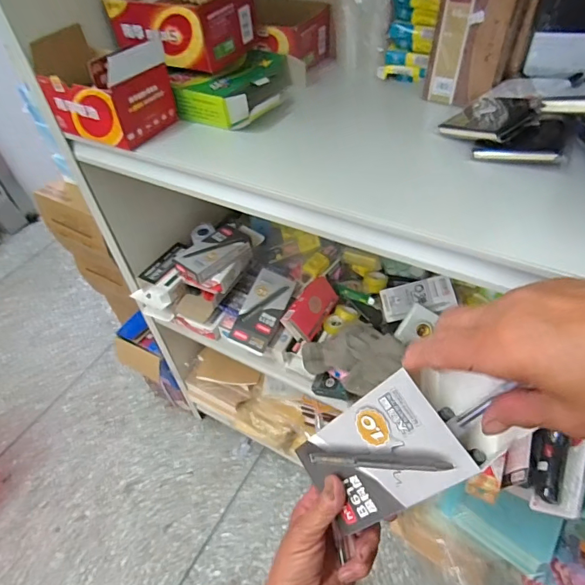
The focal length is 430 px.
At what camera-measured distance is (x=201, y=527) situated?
49.93 inches

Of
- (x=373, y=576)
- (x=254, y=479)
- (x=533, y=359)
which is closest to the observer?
(x=533, y=359)

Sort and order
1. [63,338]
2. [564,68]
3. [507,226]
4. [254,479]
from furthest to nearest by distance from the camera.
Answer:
[63,338] > [254,479] > [564,68] > [507,226]

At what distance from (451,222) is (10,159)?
2.34 metres

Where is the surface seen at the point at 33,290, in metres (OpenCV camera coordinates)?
(-1.212, -0.011, 2.011)

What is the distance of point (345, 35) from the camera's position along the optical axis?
773 millimetres

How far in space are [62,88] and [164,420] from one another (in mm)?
1163

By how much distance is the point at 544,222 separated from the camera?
522 mm

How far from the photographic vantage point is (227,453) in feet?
4.61

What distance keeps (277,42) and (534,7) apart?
39.8 centimetres

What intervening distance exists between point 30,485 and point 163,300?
93.3cm

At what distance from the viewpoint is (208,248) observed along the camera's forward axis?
3.081 feet

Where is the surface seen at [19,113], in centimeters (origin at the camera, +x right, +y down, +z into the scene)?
(-137.8, -90.4, 216.4)

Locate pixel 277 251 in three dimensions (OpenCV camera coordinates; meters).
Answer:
(-0.035, -0.098, 1.022)

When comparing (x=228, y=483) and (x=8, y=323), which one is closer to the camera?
(x=228, y=483)

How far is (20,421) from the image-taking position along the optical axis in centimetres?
154.9

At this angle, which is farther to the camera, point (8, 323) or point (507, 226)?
point (8, 323)

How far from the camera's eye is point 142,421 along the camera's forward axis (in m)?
1.51

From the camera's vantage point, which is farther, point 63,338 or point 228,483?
point 63,338

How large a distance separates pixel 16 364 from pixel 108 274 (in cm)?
68.3

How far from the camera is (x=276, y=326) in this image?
0.91 m

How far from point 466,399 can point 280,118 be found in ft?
1.93

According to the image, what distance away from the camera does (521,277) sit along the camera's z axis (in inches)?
18.58
